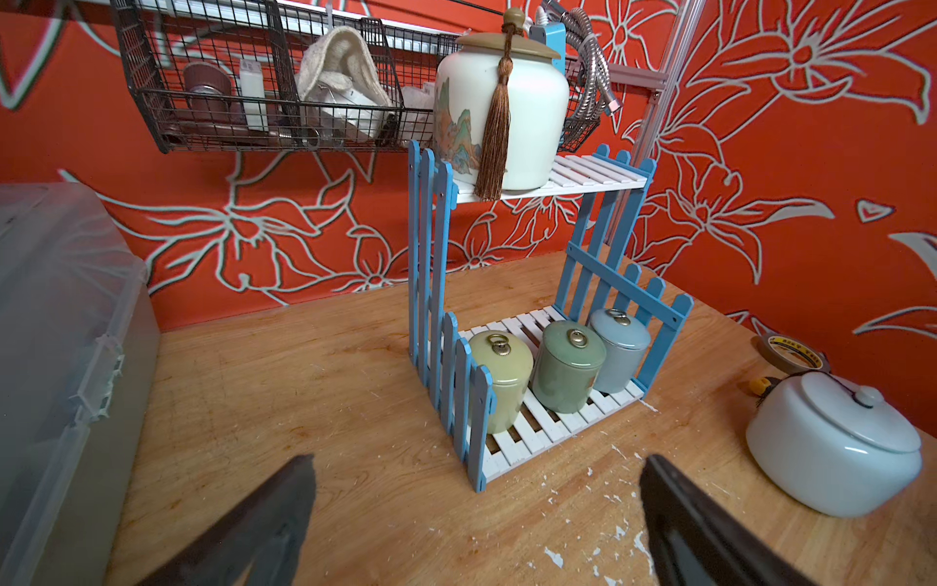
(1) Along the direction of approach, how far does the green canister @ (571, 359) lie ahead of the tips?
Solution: 24.7 centimeters
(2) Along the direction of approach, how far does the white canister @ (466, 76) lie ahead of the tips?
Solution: 24.6 centimeters
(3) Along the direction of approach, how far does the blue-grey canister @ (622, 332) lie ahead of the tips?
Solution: 29.5 centimeters
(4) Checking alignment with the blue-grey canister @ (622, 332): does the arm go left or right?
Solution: right
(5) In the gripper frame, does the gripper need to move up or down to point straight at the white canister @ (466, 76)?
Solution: up
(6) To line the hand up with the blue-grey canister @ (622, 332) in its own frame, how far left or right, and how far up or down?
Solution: right: 19.5 centimeters; down: 16.0 centimeters
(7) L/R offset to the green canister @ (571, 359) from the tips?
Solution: right: 11.5 centimeters
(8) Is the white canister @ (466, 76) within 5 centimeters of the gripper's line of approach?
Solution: no
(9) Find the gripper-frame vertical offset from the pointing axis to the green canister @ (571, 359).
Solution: down: 16.2 centimeters
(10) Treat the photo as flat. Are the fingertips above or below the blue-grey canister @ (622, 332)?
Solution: below
